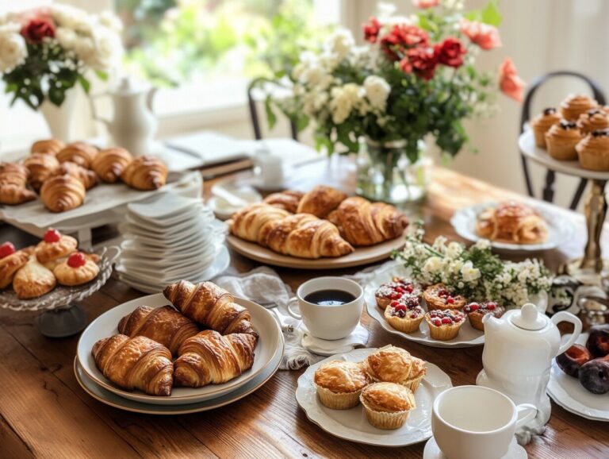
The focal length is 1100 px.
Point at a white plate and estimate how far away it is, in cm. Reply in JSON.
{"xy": [177, 409], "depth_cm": 149.4}
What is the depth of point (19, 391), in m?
1.59
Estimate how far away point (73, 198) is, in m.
1.94
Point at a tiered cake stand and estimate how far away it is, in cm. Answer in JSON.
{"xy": [592, 209], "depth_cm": 186.2}
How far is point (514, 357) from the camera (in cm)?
146.0
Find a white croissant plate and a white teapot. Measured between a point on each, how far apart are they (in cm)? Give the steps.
White croissant plate: pixel (178, 393), depth ≈ 149.8 cm
White teapot: pixel (523, 356), depth ≈ 145.3 cm
Difference in the image plane ≈ 46.3 cm
Depth difference = 149.8 - 145.3 = 4.5 cm
Straight-line distance = √(difference in the image plane² + depth difference²) = √(46.3² + 4.5²) = 46.5 cm
